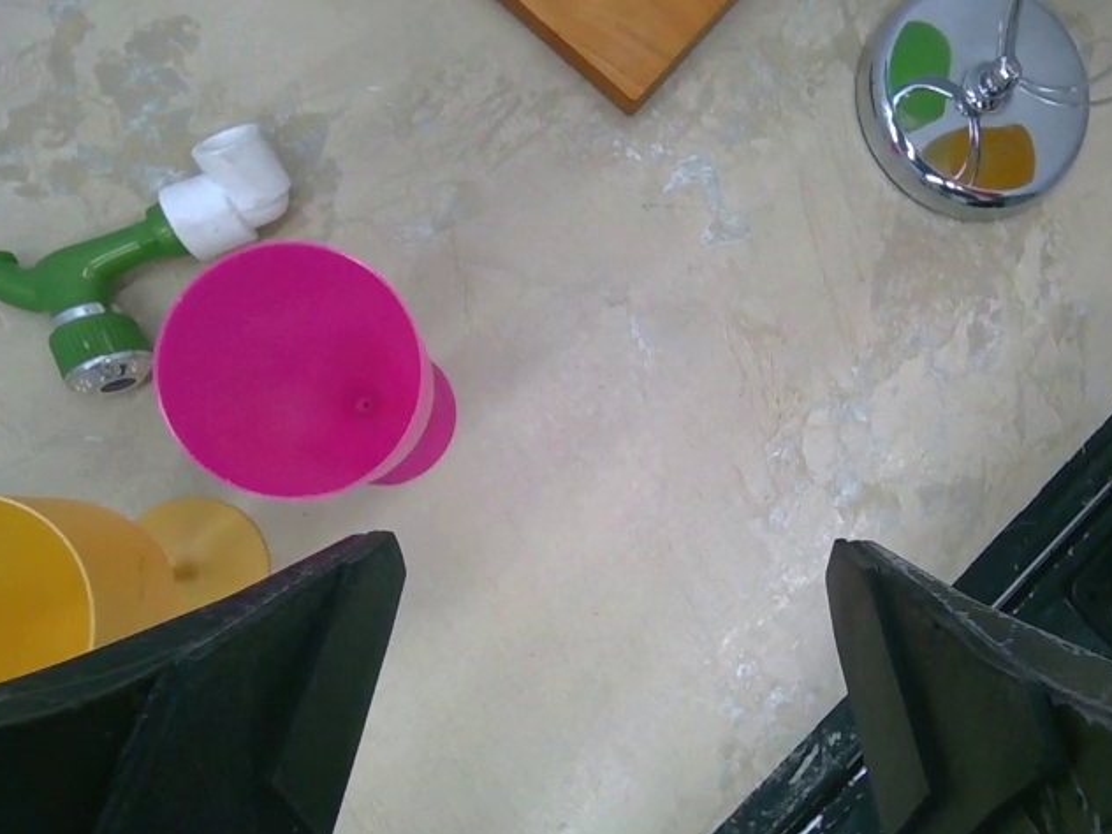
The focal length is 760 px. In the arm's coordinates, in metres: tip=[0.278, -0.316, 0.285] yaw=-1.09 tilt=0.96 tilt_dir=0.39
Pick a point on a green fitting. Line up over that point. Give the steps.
Green fitting: at (62, 289)
Where the gripper would land: (566, 528)
Offset right in the picture ~ -0.242 m
Offset up in the picture ~ 0.113 m
Picture right, in the arm's axes = (cos(yaw), sin(yaw)) = (cos(-1.09), sin(-1.09)) = (0.462, -0.887)
Picture up, in the arm's axes = (-sin(yaw), cos(yaw)) = (0.887, 0.462)
Move = offset right * picture right + offset up * picture up = -0.242 * (0.462, -0.887) + 0.113 * (0.887, 0.462) = (-0.012, 0.267) m
New position = tip + move = (0.278, -0.316) + (-0.012, 0.267) = (0.266, -0.049) m
Length of the move = sqrt((-0.012)**2 + 0.267**2) = 0.267 m
Lined up to begin with (within 0.02 m)? 0.267 >= 0.02, so no
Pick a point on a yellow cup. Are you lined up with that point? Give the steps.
Yellow cup: at (36, 579)
Where the gripper would land: (566, 528)
Offset right in the picture ~ -0.209 m
Offset up in the picture ~ -0.020 m
Picture right, in the arm's axes = (cos(yaw), sin(yaw)) = (cos(-1.09), sin(-1.09)) = (0.462, -0.887)
Picture up, in the arm's axes = (-sin(yaw), cos(yaw)) = (0.887, 0.462)
Move = offset right * picture right + offset up * picture up = -0.209 * (0.462, -0.887) + (-0.020) * (0.887, 0.462) = (-0.114, 0.176) m
New position = tip + move = (0.278, -0.316) + (-0.114, 0.176) = (0.164, -0.140) m
Length of the move = sqrt((-0.114)**2 + 0.176**2) = 0.210 m
Lined up (within 0.02 m)? 0.210 >= 0.02, so no
